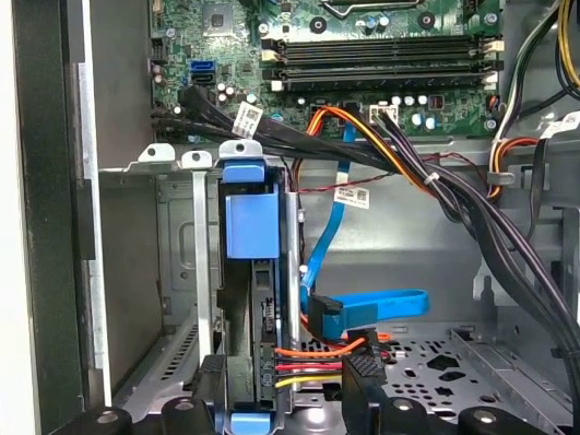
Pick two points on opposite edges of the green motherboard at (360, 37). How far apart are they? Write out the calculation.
Actual size: about 23.7 cm
Edge pixels: (153, 37), (496, 37)
Apparent size = 496 - 153 = 343 px
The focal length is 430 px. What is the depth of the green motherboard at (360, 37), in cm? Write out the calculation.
Distance = focal length * actual size / apparent size = 430 * 23.7 / 343 = 29.7 cm
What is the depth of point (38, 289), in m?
0.167
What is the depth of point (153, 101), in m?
0.315
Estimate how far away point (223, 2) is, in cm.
31.1
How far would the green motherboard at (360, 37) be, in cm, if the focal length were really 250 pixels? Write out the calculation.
Distance = focal length * actual size / apparent size = 250 * 23.7 / 343 = 17.3 cm
